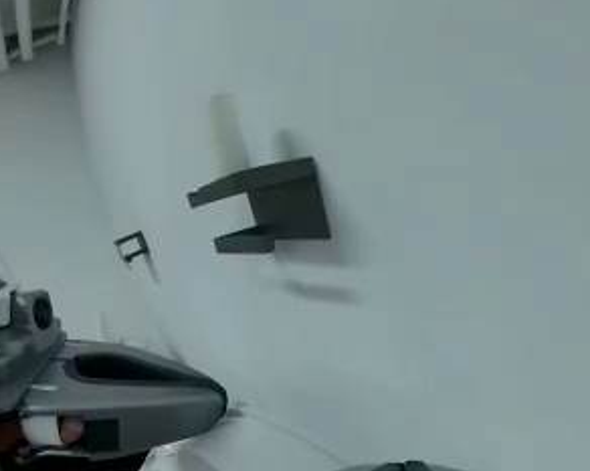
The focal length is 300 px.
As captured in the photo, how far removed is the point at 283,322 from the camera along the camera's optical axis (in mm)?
548

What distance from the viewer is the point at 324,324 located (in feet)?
1.461

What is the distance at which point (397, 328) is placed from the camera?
0.327 meters

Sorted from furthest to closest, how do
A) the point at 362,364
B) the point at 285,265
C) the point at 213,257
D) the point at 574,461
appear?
the point at 213,257, the point at 285,265, the point at 362,364, the point at 574,461

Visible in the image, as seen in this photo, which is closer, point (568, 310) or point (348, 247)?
point (568, 310)

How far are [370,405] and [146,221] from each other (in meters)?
1.030

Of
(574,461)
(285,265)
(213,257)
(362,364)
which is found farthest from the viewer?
(213,257)

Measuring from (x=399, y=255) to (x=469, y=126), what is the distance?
142 mm

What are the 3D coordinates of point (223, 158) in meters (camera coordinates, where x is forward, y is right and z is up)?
(0.357, -0.079, 0.084)

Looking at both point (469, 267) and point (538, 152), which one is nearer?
point (538, 152)

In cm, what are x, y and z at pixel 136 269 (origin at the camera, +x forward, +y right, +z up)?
(177.7, -90.5, -15.9)

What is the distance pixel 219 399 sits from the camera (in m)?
0.166

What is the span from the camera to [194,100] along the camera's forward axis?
559 millimetres

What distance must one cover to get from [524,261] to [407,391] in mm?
242

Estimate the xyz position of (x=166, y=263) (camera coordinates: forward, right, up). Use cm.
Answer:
(111.2, -45.0, -8.5)

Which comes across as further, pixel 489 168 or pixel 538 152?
pixel 489 168

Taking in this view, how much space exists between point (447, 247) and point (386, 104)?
141mm

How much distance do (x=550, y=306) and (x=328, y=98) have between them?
0.291 metres

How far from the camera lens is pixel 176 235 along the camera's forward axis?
2.913ft

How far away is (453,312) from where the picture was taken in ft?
0.851

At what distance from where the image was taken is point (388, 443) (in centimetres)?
41.6

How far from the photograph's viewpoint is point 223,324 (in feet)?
2.753

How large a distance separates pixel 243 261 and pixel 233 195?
29.1 cm
